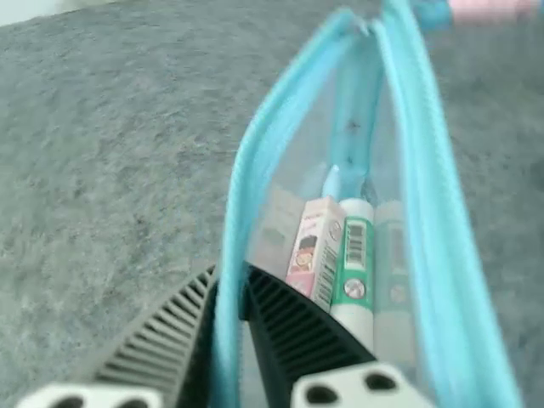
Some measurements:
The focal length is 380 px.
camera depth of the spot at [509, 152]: 22 centimeters
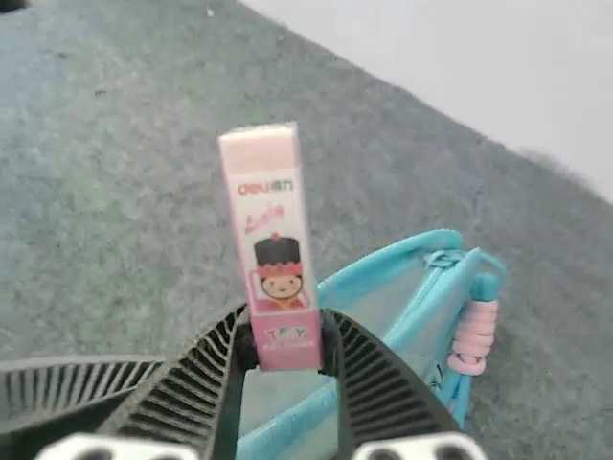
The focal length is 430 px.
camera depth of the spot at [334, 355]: 12 centimeters
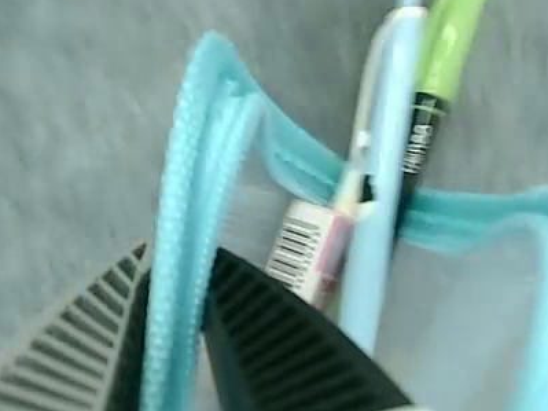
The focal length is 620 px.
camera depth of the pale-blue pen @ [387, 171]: 16 centimeters
